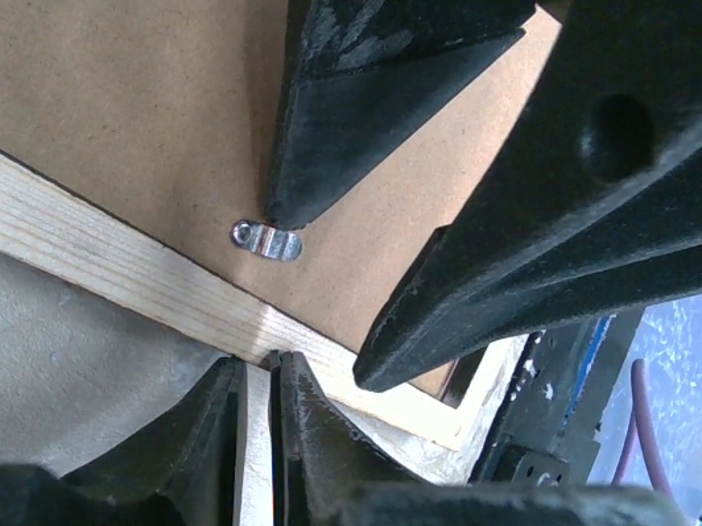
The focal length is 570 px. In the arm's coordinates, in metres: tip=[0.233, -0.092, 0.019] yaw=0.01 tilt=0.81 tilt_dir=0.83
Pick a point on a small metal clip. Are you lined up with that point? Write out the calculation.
Small metal clip: pixel (272, 243)
Spot straight below the gripper: (231, 348)
Error right in the picture ~ 0.008 m
Error up in the picture ~ 0.031 m
Picture right, in the arm's axes = (cos(yaw), sin(yaw)) = (cos(0.01), sin(0.01)) = (1.000, 0.010)
Picture up, in the arm's axes = (-sin(yaw), cos(yaw)) = (-0.010, 1.000)
Move = error right * picture right + error up * picture up = 0.008 * (1.000, 0.010) + 0.031 * (-0.010, 1.000) = (0.008, 0.031) m
Target = tip + move = (0.233, -0.092) + (0.008, 0.031) = (0.241, -0.061) m
Distance to move = sqrt(0.008**2 + 0.031**2) = 0.032 m
Lined up (within 0.02 m)? 0.032 >= 0.02, so no
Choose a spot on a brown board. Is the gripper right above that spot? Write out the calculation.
Brown board: pixel (94, 56)
Spot straight below the gripper: (231, 348)
Error right in the picture ~ -0.035 m
Error up in the picture ~ 0.074 m
Picture right, in the arm's axes = (cos(yaw), sin(yaw)) = (cos(0.01), sin(0.01)) = (1.000, 0.010)
Picture up, in the arm's axes = (-sin(yaw), cos(yaw)) = (-0.010, 1.000)
Move = error right * picture right + error up * picture up = -0.035 * (1.000, 0.010) + 0.074 * (-0.010, 1.000) = (-0.036, 0.074) m
Target = tip + move = (0.233, -0.092) + (-0.036, 0.074) = (0.197, -0.018) m
Distance to move = sqrt((-0.036)**2 + 0.074**2) = 0.082 m
Lined up (within 0.02 m)? 0.082 >= 0.02, so no
